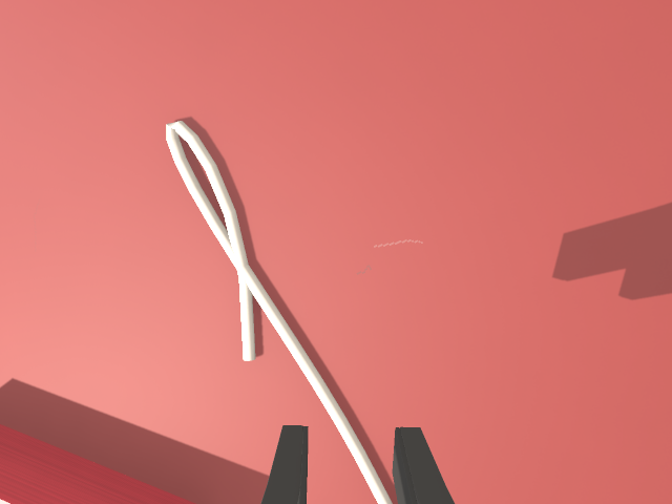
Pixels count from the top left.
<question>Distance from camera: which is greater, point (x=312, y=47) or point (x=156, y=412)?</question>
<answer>point (x=156, y=412)</answer>
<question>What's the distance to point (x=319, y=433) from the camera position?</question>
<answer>around 0.237 meters</answer>
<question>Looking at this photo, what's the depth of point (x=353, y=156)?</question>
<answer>around 0.221 meters</answer>
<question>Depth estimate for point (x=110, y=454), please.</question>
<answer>around 0.267 meters</answer>
